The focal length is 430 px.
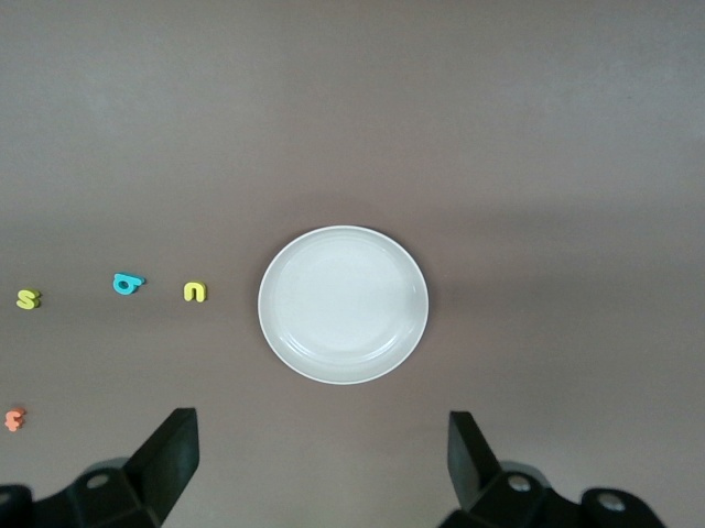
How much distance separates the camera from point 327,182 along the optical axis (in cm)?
47.9

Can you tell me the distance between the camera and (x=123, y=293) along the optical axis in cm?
50.2

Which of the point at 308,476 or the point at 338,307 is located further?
the point at 308,476

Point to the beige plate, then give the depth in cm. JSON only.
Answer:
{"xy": [343, 305], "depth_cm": 51.6}

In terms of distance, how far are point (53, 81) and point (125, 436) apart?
1.446ft

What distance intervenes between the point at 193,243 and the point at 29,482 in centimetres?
42.7

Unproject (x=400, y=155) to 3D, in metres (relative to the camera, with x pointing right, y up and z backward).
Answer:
(0.050, 0.122, -0.472)

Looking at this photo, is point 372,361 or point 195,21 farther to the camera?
point 372,361

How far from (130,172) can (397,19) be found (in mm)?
331

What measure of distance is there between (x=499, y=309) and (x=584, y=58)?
0.960ft

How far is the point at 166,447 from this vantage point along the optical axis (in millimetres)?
124

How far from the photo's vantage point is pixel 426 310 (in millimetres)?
499

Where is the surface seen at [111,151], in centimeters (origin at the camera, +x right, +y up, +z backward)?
(-26.8, 12.6, -46.5)

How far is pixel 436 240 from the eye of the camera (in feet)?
1.64

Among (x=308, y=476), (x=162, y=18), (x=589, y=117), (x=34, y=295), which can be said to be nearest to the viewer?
(x=162, y=18)

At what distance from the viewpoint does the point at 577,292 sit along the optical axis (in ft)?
1.71

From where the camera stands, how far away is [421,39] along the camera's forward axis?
1.444 feet

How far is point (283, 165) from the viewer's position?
1.552 ft
